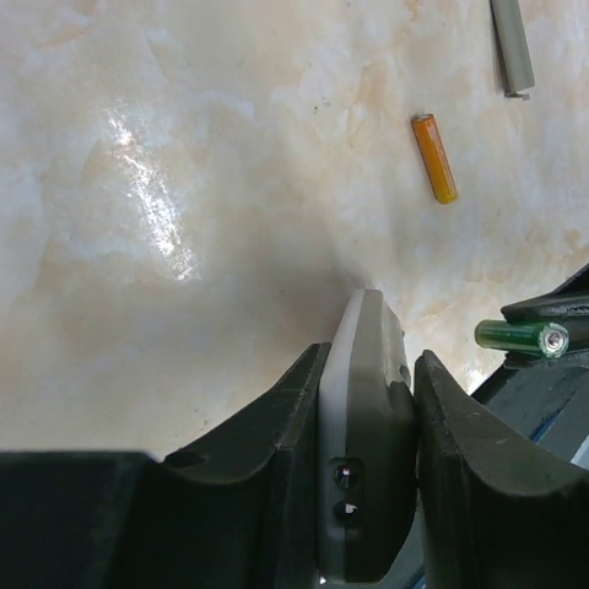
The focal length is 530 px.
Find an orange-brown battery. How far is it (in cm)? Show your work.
Location: (423, 123)
Endpoints: (421, 116), (448, 202)
Apparent size = √((448 − 421)² + (202 − 116)²) = 90 px
Physical size ≈ 4.3 cm
Distance from the camera = focal length × physical size ÷ apparent size = 530 × 4.3 ÷ 90 = 25.3 cm
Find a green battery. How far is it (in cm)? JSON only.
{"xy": [528, 338], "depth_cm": 16.1}
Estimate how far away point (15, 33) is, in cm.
13.4
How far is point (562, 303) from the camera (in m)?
0.17
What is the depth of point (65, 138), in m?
0.14
